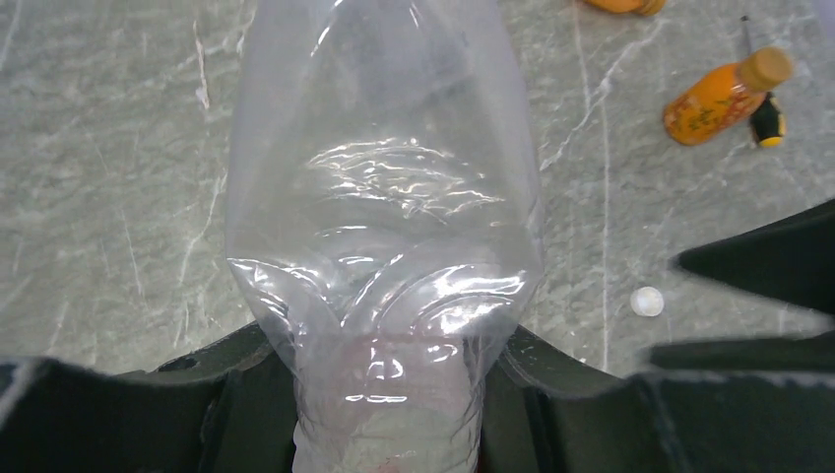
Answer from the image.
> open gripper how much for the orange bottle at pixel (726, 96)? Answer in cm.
Approx. 6.2 centimeters.
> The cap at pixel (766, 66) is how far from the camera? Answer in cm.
Approx. 41.1 centimeters.
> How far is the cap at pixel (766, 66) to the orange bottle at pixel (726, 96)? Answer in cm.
Approx. 3.9 centimeters.
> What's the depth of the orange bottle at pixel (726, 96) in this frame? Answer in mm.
Approx. 439 millimeters.
